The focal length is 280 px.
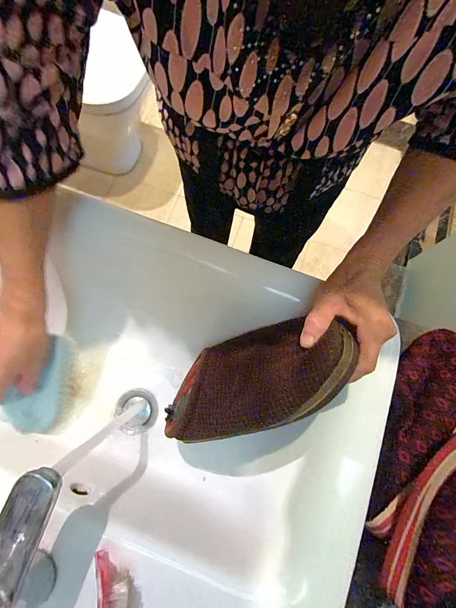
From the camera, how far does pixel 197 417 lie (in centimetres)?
32.5

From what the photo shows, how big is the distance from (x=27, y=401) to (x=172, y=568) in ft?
0.800

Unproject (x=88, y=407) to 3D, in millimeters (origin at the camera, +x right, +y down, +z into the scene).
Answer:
(-191, 142, 385)

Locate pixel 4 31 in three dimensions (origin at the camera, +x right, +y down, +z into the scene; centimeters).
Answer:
(-14.3, -17.5, 18.1)

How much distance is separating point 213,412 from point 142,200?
101.0cm

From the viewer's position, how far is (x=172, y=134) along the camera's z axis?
0.410 metres

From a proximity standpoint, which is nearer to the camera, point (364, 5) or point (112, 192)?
point (364, 5)

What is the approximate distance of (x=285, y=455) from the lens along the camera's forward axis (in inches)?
12.20

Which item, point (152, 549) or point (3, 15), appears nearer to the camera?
point (3, 15)

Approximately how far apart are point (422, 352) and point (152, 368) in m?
0.340

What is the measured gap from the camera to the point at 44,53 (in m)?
0.197

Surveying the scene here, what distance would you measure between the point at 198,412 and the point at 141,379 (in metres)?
0.117

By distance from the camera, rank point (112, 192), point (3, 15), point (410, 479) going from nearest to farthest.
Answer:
point (3, 15) → point (410, 479) → point (112, 192)

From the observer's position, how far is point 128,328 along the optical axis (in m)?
0.391

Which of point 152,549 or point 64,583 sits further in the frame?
point 152,549

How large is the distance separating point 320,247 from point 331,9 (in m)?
1.013

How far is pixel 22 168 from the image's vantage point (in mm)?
246

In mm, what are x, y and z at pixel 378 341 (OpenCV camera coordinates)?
(128, 32, 240)

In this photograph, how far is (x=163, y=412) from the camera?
1.293ft

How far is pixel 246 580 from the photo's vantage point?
0.821 ft

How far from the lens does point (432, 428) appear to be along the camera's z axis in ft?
0.917

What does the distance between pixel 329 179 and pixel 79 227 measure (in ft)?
1.156

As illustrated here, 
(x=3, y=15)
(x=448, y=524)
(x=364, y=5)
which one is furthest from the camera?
(x=448, y=524)
